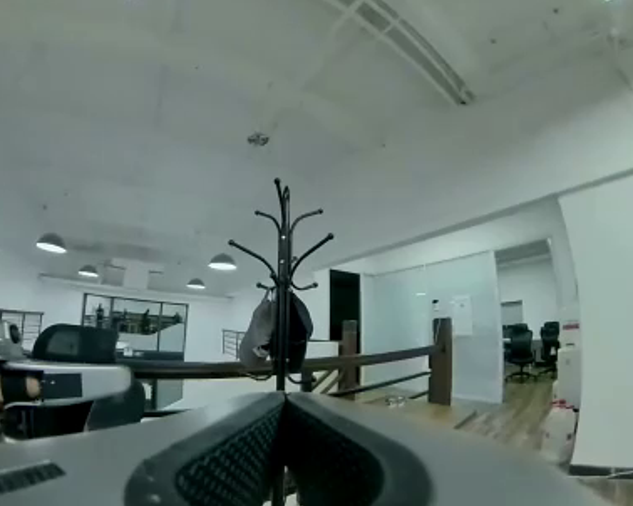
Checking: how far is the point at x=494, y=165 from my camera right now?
206 cm

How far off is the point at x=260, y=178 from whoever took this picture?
405 cm

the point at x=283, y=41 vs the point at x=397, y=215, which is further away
The point at x=397, y=215

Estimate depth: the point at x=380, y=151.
322 cm

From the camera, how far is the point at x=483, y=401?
323 cm

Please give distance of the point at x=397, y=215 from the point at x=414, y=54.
166 cm

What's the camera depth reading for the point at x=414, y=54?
187 cm

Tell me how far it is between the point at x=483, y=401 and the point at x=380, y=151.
398 cm

